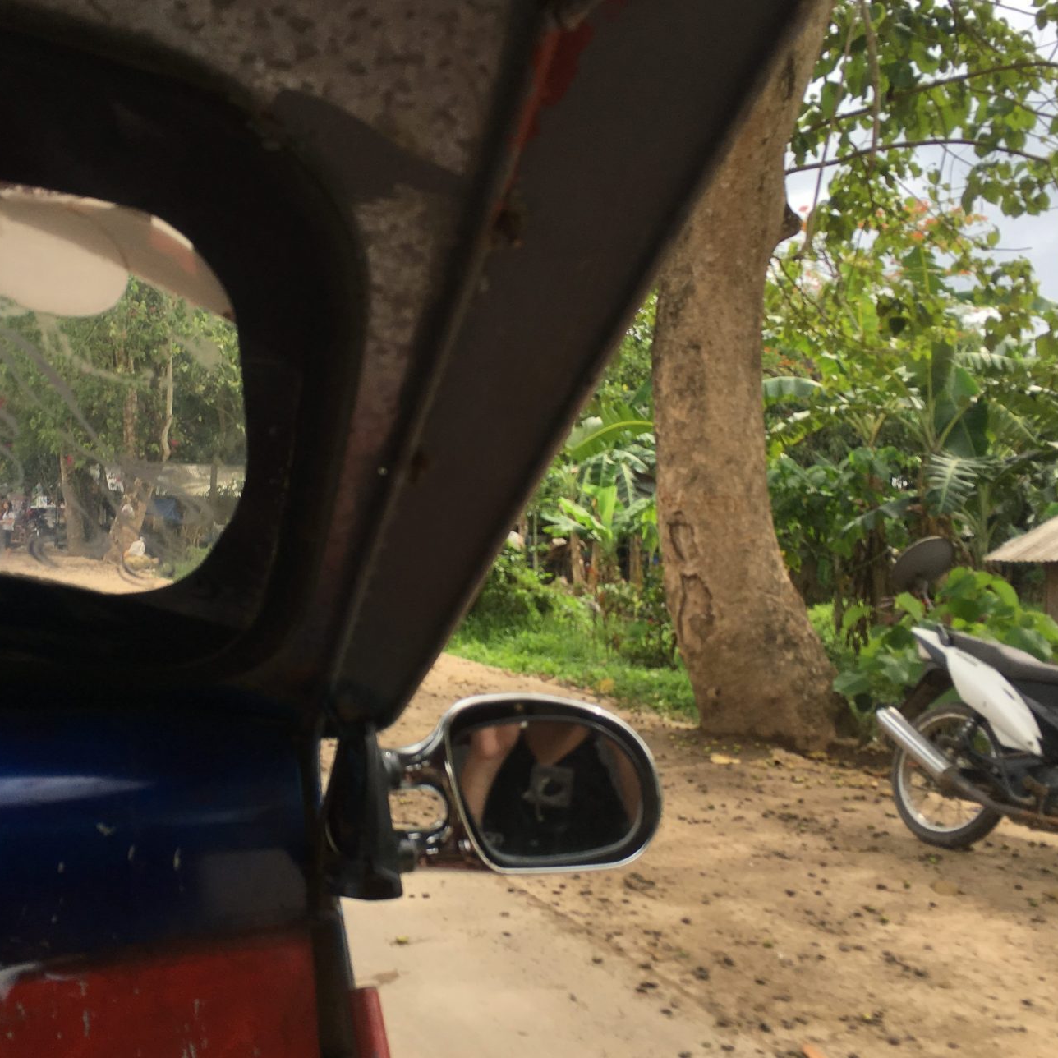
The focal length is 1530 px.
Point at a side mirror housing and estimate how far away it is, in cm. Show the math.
Position in the image: (527, 785)
Endpoints: (388, 785), (656, 788)
Apparent span = √((656 - 388)² + (788 - 785)²) = 268 px
Actual span ≈ 21.4 cm
Depth = focal length · actual span / apparent span = 1530 · 21.4 / 268 = 122.2 cm
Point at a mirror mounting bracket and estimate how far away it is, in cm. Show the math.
Position in the image: (360, 821)
Endpoints: (354, 721), (365, 899)
Apparent span = √((365 - 354)² + (899 - 721)²) = 178 px
Actual span ≈ 13.0 cm
Depth = focal length · actual span / apparent span = 1530 · 13.0 / 178 = 111.7 cm
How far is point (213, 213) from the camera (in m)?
0.97
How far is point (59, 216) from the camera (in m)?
0.97
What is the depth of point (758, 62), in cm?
87.8
